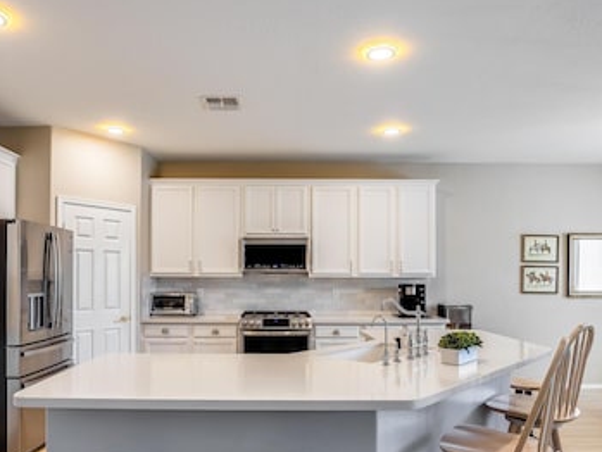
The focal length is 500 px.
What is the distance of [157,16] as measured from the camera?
8.34 ft

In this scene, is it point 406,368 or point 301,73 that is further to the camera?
point 301,73

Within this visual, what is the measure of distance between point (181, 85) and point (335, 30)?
1.21m

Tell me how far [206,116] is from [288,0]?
1796mm

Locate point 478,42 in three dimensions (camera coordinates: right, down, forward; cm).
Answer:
(94, -97, 287)

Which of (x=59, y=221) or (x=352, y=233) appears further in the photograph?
(x=352, y=233)

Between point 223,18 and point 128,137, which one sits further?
point 128,137

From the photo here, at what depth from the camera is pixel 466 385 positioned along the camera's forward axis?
202 cm

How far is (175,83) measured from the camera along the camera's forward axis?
134 inches

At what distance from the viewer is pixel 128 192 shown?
4.85 m

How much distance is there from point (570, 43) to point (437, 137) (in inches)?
74.3

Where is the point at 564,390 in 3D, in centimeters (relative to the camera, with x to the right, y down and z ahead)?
(124, 78, 238)

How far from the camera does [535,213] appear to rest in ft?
19.1

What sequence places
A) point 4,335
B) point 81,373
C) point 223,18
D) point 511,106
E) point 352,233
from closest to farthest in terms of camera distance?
point 81,373, point 223,18, point 4,335, point 511,106, point 352,233

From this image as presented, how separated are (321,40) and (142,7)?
3.06ft

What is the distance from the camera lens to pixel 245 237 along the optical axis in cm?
523

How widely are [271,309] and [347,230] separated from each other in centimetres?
119

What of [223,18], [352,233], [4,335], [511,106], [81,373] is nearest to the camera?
[81,373]

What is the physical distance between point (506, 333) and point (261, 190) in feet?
10.3

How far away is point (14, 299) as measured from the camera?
3239 mm

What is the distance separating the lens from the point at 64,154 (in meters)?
4.36

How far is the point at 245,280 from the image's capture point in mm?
5484

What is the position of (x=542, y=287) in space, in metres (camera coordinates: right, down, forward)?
(2.68, 0.71, 5.73)
